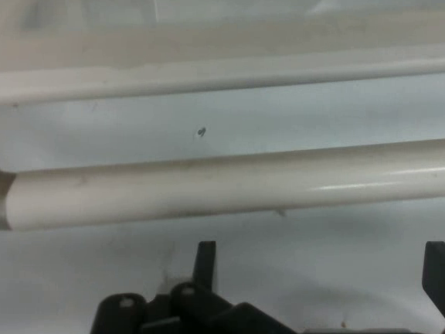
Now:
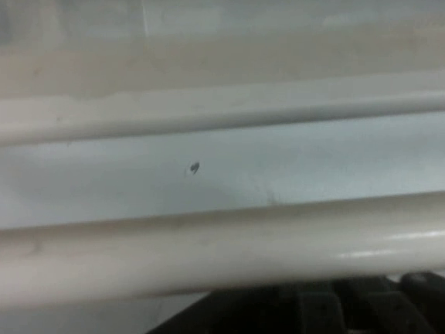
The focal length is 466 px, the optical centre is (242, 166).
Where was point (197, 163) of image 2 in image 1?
[204, 128]
